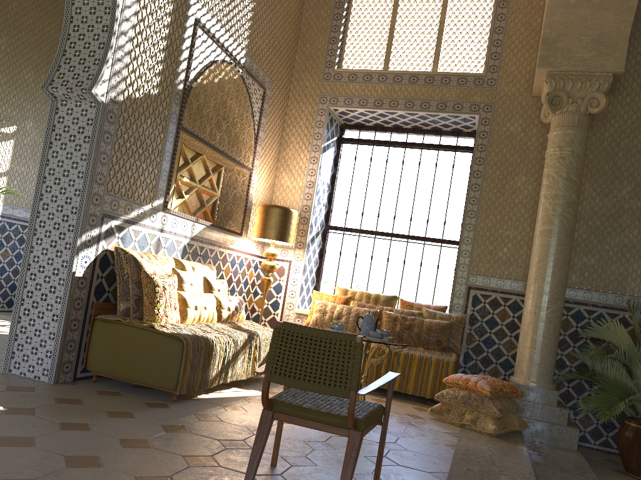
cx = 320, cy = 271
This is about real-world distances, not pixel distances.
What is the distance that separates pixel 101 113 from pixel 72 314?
7.32 feet

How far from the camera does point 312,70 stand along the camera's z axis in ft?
35.5

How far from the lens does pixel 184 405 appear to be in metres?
5.94

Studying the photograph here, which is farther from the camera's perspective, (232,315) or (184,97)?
(232,315)

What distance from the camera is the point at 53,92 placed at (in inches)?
241

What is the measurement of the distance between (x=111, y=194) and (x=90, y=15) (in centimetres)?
197

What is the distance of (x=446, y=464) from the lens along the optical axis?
5.30 metres

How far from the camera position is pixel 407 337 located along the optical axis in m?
9.05

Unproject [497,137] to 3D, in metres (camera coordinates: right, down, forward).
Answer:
(3.09, -2.34, 9.68)

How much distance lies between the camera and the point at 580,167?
8479 millimetres

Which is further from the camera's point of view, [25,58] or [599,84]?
[25,58]

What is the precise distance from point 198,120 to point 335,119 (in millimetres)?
3912

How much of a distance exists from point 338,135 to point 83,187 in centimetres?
648

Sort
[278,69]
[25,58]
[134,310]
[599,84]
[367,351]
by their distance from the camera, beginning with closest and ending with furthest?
[134,310]
[367,351]
[599,84]
[278,69]
[25,58]

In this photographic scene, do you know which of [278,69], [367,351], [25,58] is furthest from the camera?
[25,58]

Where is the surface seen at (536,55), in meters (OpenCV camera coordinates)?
(3.74, -3.73, 9.59)

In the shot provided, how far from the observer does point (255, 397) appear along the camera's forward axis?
699 centimetres

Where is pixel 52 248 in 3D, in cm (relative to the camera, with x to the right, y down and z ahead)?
(-295, -25, 609)

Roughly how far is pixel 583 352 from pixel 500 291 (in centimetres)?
167

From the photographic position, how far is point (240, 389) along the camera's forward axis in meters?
7.33

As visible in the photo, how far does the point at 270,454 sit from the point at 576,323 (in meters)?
6.36

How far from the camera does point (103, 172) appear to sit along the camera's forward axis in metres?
6.25

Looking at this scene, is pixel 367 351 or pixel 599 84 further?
pixel 599 84
